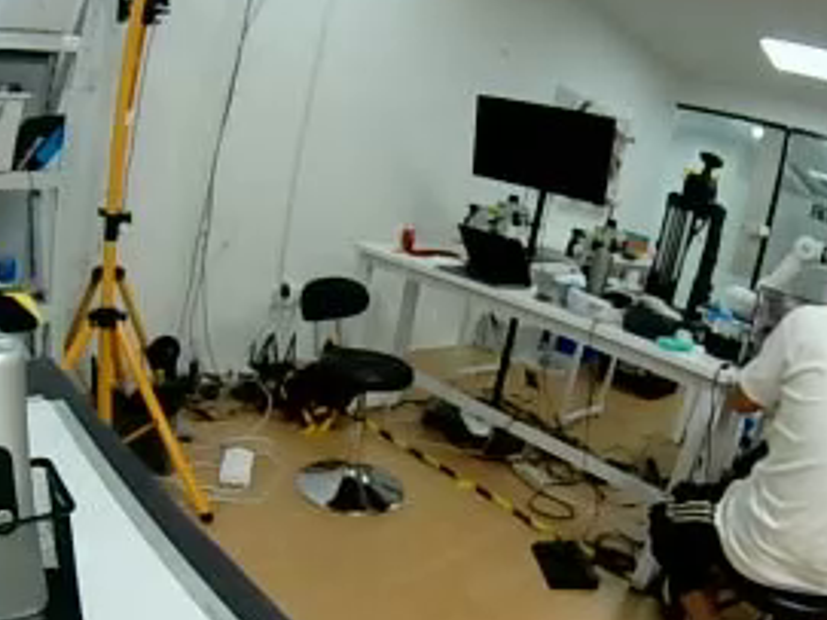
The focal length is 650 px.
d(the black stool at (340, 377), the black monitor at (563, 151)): 1242 mm
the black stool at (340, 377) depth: 2025 mm
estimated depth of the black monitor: 2352 mm
